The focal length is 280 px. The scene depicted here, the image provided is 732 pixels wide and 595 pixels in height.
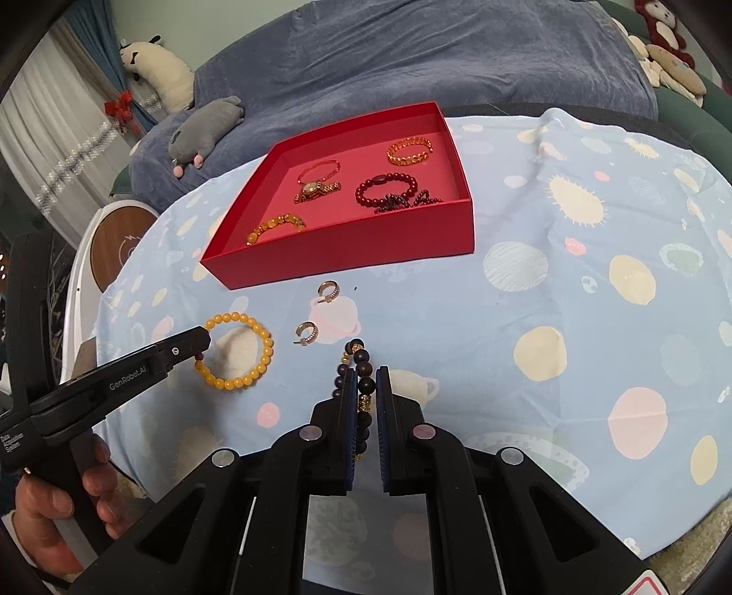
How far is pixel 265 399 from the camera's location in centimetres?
19.0

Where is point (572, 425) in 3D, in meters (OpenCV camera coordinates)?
(0.113, 0.065, 0.116)

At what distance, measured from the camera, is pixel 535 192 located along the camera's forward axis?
205mm

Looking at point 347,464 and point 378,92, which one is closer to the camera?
point 347,464

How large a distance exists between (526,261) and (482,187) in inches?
4.05

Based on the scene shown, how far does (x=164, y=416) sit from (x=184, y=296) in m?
0.156

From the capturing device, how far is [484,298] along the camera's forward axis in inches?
7.03

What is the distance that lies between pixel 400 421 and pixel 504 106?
1.657 feet

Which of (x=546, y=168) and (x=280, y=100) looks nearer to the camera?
(x=546, y=168)

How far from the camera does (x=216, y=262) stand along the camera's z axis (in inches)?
9.18

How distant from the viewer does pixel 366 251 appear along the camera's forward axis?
21.1cm

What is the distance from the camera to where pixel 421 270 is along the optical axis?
0.683 ft

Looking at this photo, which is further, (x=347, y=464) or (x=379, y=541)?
(x=379, y=541)

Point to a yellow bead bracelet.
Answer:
(238,350)

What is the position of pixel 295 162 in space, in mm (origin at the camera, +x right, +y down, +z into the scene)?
(-110, -223, 384)

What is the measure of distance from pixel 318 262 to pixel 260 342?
8.1 cm

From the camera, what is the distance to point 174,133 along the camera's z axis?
84.4cm

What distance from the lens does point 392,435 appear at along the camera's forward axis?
0.076 meters
